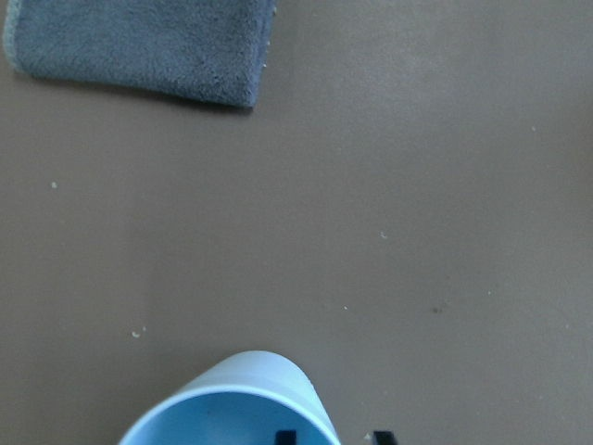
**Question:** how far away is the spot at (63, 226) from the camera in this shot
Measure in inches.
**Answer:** 8.4 inches

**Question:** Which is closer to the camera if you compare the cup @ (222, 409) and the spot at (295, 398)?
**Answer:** The spot at (295, 398)

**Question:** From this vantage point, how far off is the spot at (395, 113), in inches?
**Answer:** 8.5 inches

